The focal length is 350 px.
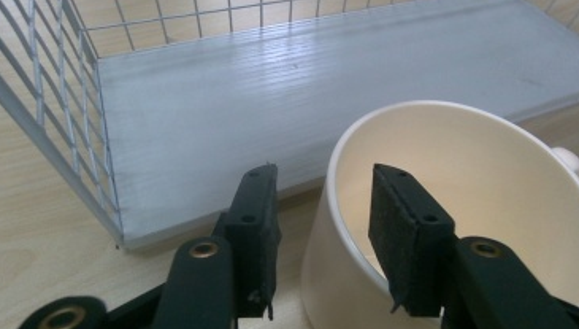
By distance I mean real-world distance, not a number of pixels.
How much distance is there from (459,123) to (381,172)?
59mm

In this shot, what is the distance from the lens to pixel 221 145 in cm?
20.5

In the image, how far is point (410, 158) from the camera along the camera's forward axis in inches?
5.67

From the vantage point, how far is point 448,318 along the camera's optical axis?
6.9 centimetres

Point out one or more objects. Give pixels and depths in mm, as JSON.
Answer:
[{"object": "cream mug", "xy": [513, 197], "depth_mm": 123}]

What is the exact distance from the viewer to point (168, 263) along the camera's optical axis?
6.96 inches

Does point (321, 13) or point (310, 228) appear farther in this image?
point (321, 13)

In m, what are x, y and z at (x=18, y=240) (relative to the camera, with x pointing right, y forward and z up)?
(-0.142, 0.179, -0.040)

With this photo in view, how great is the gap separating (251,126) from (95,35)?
17.5cm

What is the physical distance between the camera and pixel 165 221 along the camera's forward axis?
0.174 meters

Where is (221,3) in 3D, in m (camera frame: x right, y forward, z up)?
(-0.064, 0.328, 0.151)

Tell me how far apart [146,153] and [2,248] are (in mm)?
85

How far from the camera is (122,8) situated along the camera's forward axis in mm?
314

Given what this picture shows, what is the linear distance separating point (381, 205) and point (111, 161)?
16.2 centimetres

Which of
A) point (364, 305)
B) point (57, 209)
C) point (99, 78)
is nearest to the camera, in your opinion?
point (364, 305)

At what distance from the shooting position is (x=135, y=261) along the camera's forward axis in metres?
0.176

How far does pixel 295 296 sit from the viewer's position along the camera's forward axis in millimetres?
170

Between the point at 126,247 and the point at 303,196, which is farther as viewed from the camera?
the point at 303,196
